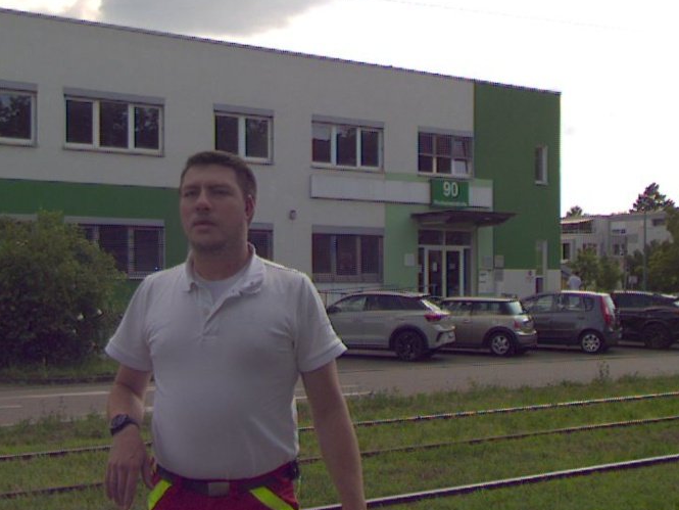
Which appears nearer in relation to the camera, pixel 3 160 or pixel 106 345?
pixel 106 345

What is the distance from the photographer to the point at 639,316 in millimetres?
29004

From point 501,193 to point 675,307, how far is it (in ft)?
47.5

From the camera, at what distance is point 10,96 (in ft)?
107

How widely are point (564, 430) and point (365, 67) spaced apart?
28892 millimetres

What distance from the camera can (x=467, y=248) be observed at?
135 feet

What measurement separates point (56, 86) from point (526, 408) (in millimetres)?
22318

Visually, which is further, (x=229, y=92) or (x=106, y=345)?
(x=229, y=92)

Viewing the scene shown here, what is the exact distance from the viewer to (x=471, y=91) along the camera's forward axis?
41.2m

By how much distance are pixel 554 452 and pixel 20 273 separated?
39.1 ft

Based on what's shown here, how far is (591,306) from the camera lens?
26.8 m

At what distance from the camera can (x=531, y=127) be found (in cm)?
4336

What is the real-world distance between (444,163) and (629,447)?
3173 centimetres

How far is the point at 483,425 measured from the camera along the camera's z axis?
33.7ft

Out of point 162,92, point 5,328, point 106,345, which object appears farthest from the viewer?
point 162,92

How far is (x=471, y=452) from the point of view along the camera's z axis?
8.62 m

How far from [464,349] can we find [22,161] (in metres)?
14.1

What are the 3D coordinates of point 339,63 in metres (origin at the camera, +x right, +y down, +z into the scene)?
(-0.07, -6.67, 37.02)

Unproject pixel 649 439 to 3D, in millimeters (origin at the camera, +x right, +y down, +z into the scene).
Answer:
(2757, 1604, 9429)

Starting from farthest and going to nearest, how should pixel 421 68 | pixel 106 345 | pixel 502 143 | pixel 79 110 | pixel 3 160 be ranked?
pixel 502 143 → pixel 421 68 → pixel 79 110 → pixel 3 160 → pixel 106 345

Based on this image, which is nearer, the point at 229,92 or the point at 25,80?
the point at 25,80

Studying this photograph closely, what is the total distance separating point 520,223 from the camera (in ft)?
141

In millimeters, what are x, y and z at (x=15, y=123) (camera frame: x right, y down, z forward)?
(-10725, -4210, 32365)
